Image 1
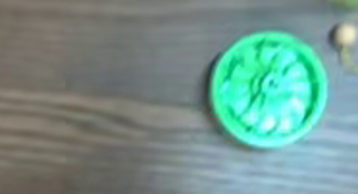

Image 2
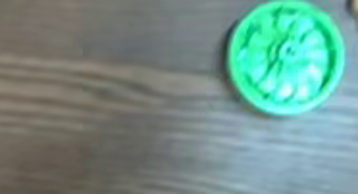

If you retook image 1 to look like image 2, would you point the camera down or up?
down
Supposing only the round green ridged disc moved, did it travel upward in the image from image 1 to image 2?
yes
